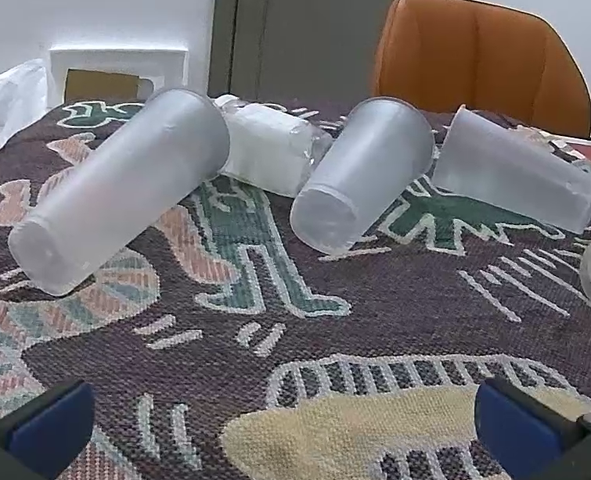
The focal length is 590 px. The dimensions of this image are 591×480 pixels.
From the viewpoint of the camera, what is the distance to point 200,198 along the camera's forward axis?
0.459 m

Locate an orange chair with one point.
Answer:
[481,62]

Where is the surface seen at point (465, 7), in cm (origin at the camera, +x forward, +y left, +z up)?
(100.6, -32.1, 44.0)

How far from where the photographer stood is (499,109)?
104.7 cm

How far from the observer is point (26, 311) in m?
0.318

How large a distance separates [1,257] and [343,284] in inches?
9.04

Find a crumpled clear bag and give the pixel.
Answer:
(270,148)

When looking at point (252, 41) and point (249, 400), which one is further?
point (252, 41)

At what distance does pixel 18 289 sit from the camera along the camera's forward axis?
330 millimetres

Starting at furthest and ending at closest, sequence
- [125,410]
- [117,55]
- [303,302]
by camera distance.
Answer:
[117,55]
[303,302]
[125,410]

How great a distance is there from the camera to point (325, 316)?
0.353m

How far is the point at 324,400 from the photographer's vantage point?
11.34 inches

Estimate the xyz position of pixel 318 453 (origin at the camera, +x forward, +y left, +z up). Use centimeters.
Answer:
(25.7, -1.1, -9.9)

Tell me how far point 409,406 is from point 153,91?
1660 mm

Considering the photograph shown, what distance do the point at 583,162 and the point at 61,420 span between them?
66.0 centimetres

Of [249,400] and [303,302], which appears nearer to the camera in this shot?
[249,400]

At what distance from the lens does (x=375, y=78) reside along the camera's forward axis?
92.0cm

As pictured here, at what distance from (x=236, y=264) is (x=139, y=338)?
10.1 centimetres

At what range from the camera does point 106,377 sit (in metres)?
0.278
